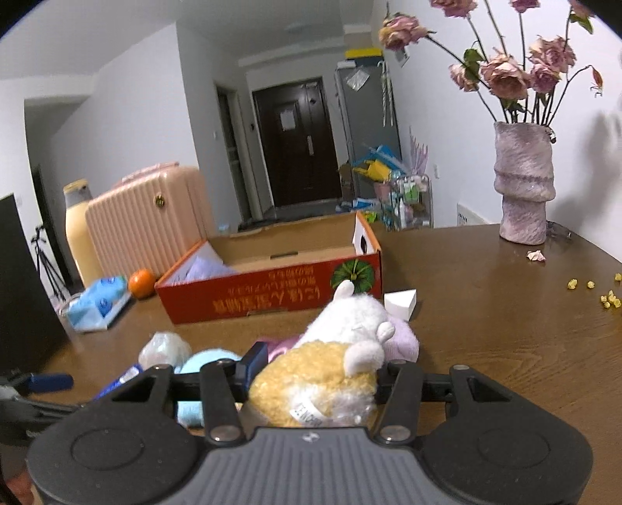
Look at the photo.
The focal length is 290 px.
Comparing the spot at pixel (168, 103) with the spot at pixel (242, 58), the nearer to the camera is the spot at pixel (168, 103).
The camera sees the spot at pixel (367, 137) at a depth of 2.6 meters.
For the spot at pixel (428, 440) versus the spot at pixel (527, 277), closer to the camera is the spot at pixel (428, 440).
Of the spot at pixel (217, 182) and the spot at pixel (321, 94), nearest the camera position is the spot at pixel (217, 182).
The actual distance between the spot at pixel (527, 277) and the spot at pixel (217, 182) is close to 3.1 meters.
